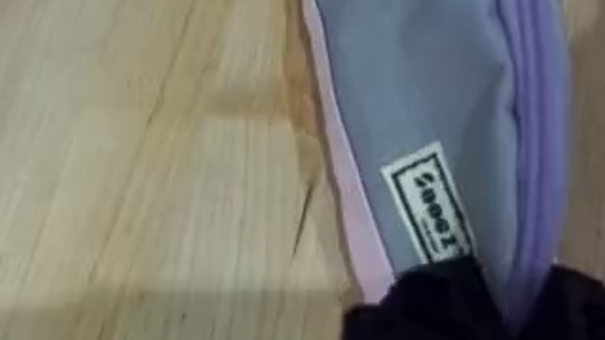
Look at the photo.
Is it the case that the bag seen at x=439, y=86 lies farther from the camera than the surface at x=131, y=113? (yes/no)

No

